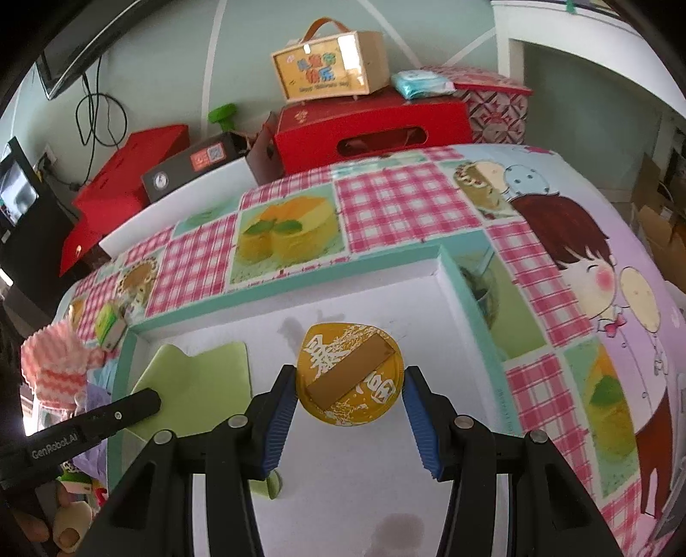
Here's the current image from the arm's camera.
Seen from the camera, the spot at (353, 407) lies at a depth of 4 in.
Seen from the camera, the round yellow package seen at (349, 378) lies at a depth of 4 in.
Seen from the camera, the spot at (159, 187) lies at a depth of 13 in.
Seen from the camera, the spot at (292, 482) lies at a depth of 5 in.
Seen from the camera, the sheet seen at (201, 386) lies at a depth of 7 in.
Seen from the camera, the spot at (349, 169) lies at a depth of 11 in.
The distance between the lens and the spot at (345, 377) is 4 in.
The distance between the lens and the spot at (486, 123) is 15 in.
